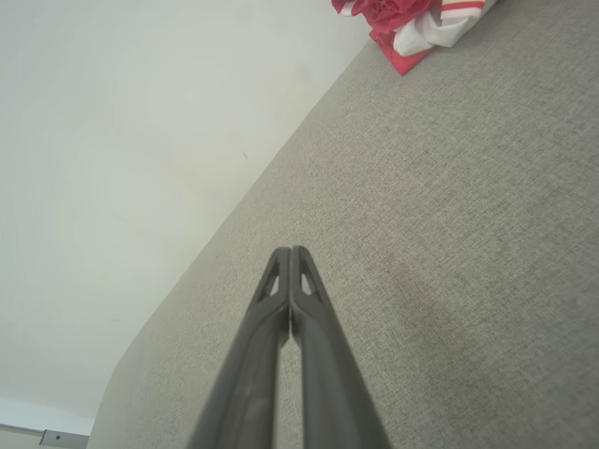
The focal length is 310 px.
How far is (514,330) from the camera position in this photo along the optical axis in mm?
122

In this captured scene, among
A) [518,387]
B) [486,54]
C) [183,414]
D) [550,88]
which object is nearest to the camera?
[518,387]

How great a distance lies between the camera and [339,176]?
29.3 centimetres

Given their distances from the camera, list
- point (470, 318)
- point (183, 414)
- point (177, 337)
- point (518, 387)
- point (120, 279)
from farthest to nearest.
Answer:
1. point (120, 279)
2. point (177, 337)
3. point (183, 414)
4. point (470, 318)
5. point (518, 387)

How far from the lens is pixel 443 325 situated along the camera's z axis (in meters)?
0.144

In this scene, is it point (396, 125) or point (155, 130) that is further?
point (155, 130)

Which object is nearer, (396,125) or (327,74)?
(396,125)

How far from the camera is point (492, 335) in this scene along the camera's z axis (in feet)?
0.416

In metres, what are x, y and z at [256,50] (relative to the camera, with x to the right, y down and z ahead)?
(-0.075, -0.304, 0.561)

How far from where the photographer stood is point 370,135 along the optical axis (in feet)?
0.940

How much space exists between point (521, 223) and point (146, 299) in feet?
2.616

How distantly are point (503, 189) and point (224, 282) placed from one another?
0.294 meters

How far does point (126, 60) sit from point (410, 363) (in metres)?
0.630

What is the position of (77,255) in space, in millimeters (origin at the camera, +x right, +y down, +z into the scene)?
(-495, 70, 680)

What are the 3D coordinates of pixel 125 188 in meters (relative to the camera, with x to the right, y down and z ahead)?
(-0.354, -0.073, 0.635)

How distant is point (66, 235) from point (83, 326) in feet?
0.842

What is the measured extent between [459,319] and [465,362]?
0.019m

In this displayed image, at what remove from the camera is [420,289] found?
163mm

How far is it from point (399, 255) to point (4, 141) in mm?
737

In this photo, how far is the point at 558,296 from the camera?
11.7cm

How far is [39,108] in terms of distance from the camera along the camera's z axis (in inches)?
21.77

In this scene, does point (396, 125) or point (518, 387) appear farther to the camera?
point (396, 125)

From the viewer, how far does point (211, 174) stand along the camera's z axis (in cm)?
64.6
